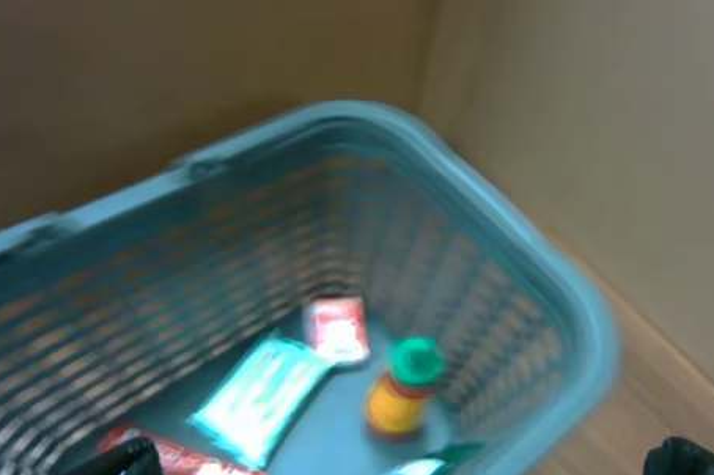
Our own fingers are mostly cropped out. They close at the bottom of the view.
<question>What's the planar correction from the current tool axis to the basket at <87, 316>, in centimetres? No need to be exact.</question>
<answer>24 left / 11 down</answer>
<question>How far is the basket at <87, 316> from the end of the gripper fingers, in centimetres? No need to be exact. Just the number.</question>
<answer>36</answer>
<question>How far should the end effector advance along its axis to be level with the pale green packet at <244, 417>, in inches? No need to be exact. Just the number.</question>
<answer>12</answer>
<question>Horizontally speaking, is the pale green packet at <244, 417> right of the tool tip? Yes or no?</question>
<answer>no</answer>
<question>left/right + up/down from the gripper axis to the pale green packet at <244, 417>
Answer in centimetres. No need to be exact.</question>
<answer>16 left / 26 down</answer>
